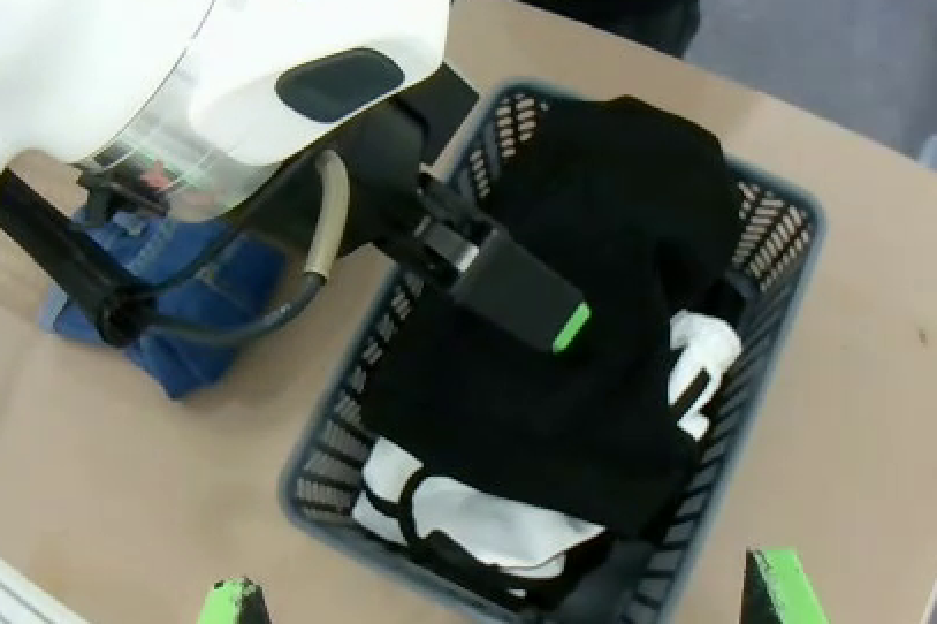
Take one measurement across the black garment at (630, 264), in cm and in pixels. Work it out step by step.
True size ~ 22.3 cm
Edges: (488, 492), (711, 135)
Apparent size = sqrt((711 - 488)**2 + (492 - 135)**2) = 421 px
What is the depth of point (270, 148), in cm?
21.4
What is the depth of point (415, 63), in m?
0.20
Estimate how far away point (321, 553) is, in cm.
55.4
